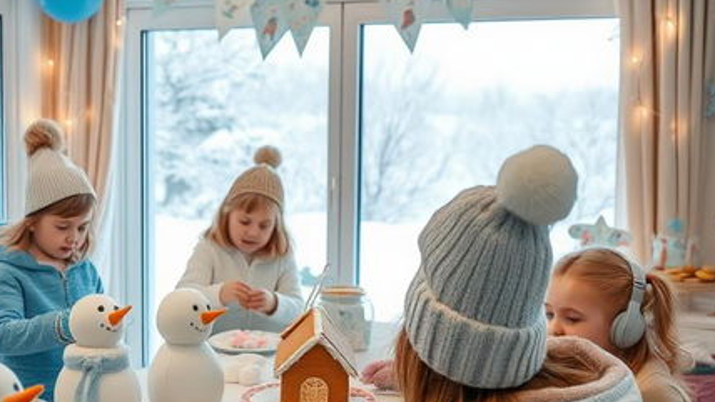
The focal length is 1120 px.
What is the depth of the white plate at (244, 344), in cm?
280.3
